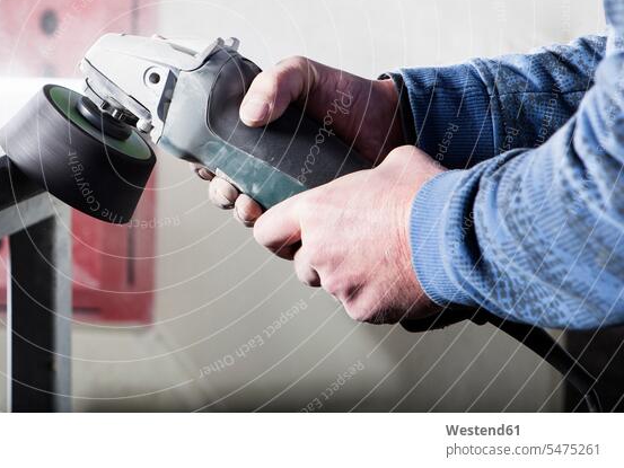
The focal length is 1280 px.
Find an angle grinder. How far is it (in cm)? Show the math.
Position in the image: (201, 133)
Endpoints: (43, 88), (594, 381)
Apparent size = √((594 - 43)² + (381 - 88)²) = 624 px
Real size ≈ 48.0 cm
Distance = focal length × real size / apparent size = 1280 × 48.0 / 624 = 98.5 cm
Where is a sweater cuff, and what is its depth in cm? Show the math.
Position in the image: (442, 238)
Endpoints: (440, 174), (444, 305)
Apparent size = √((444 - 440)² + (305 - 174)²) = 131 px
Real size ≈ 8.5 cm
Distance = focal length × real size / apparent size = 1280 × 8.5 / 131 = 83.1 cm
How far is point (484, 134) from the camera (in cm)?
106.4
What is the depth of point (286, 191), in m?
0.961
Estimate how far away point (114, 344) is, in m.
1.778
